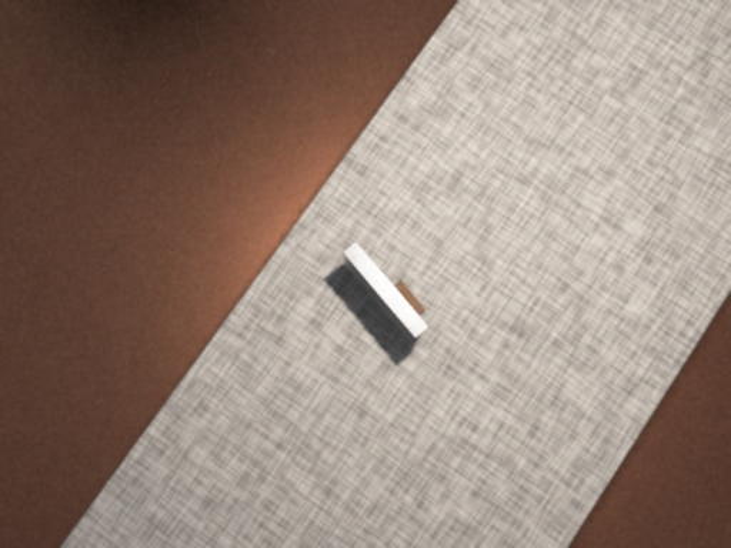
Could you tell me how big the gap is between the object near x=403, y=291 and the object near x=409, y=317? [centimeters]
0.8
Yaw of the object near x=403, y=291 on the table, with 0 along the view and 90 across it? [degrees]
44
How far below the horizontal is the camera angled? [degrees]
82
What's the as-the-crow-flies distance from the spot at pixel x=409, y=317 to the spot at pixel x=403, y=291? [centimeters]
9.8
